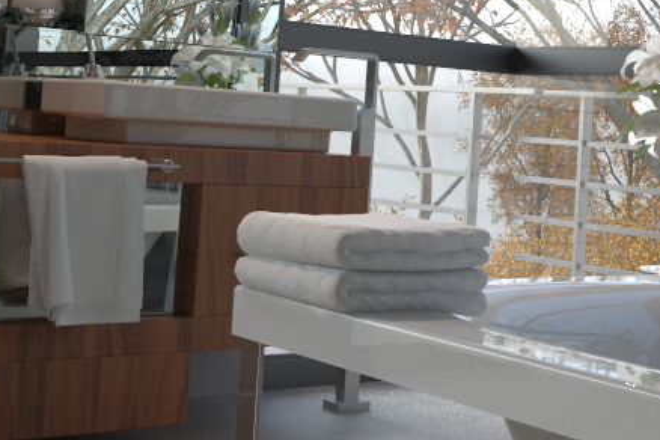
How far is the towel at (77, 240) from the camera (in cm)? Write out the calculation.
Edge pixels: (85, 156), (84, 324)
True size ≈ 36.7 cm
Apparent size = √((85 − 84)² + (324 − 156)²) = 168 px
Focal length ≈ 1340 px
Distance from the camera = focal length × true size ÷ apparent size = 1340 × 36.7 ÷ 168 = 292.7 cm
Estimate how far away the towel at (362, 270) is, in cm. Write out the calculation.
Edge pixels: (236, 267), (486, 273)
True size ≈ 41.2 cm
Apparent size = √((486 − 236)² + (273 − 267)²) = 250 px
Distance from the camera = focal length × true size ÷ apparent size = 1340 × 41.2 ÷ 250 = 220.8 cm
